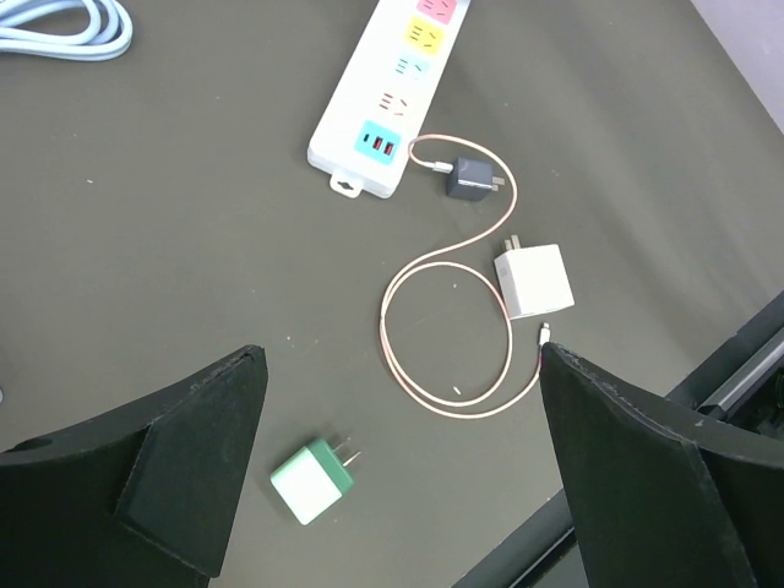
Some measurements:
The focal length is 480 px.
[request] So, the flat plug or the charger block seen at (535, 279), which would you say is closer to the gripper's fingertips?
[A] the flat plug
[B] the charger block
[reply] [A]
[request] When the charger block seen at (535, 279) is moved to the small adapter, is the motion up or down in the image?
[A] down
[B] up
[reply] [B]
[request] Along the horizontal axis of the image, is the small adapter left or right of the flat plug?
[A] right
[B] left
[reply] [A]
[request] Would advancing the gripper 5 inches along its pointing direction carry the fingertips beyond the point level with the small adapter?
[A] Yes
[B] No
[reply] [B]
